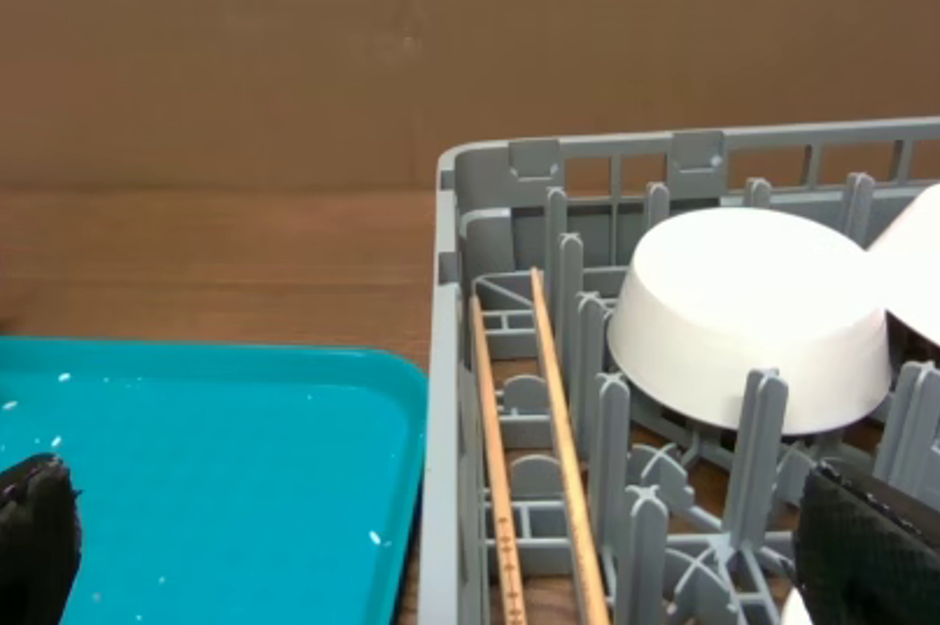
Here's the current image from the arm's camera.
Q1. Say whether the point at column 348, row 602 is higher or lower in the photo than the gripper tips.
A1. In the photo, the point at column 348, row 602 appears lower than the gripper tips.

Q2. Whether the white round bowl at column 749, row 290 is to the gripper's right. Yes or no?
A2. Yes.

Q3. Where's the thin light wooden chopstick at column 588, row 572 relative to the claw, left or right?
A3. Right, judging by the image.

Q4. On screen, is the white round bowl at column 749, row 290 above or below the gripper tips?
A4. In the image, the white round bowl at column 749, row 290 is above the gripper tips.

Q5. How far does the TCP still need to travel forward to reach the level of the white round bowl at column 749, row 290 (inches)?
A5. That'd be 7.3 in.

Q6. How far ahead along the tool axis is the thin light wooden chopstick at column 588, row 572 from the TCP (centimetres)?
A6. 10.9 cm in the pointing direction.

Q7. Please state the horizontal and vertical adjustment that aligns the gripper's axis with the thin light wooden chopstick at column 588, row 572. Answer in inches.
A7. You'd move 2.0 in to the right and 5.5 in down.

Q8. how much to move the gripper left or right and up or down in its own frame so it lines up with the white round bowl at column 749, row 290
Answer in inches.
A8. The in-plane displacement from the gripper axis to the white round bowl at column 749, row 290 amounts to 4.8 in to the right and 3.0 in down.

